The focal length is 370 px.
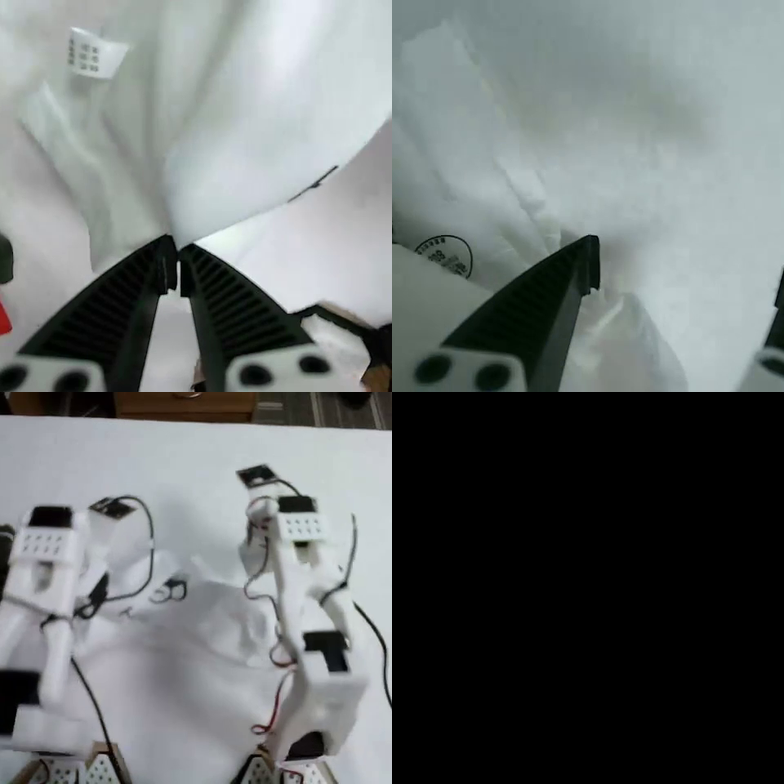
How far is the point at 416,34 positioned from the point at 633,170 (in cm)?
10.2

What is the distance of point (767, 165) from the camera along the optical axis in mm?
155

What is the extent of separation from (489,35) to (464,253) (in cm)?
10.1

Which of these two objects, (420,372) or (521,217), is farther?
(521,217)

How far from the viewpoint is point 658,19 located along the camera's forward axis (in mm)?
138

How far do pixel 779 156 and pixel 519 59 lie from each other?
11.5 cm

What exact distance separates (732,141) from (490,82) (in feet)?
0.339

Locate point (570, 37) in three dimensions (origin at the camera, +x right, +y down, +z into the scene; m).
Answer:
(-0.007, -0.062, 0.144)

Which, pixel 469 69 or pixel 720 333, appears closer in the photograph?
pixel 469 69

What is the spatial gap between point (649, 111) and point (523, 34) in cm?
5.8

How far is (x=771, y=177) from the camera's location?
15.7 centimetres

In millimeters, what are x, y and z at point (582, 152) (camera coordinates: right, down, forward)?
(-2, -19, 161)

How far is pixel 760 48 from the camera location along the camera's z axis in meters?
0.139

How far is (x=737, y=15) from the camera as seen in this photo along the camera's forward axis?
0.445 feet

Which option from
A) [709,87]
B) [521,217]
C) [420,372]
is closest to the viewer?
[420,372]

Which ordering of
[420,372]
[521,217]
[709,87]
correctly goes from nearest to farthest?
[420,372], [709,87], [521,217]

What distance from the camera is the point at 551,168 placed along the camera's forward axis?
0.166m

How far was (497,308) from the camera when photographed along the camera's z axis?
9.6 centimetres

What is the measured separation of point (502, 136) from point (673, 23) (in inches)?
3.30

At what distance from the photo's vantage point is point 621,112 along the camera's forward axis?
153 millimetres

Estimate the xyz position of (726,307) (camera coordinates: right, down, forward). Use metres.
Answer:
(0.070, 0.057, 0.186)

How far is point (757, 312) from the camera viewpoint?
0.186 m

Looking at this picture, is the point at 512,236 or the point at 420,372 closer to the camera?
the point at 420,372
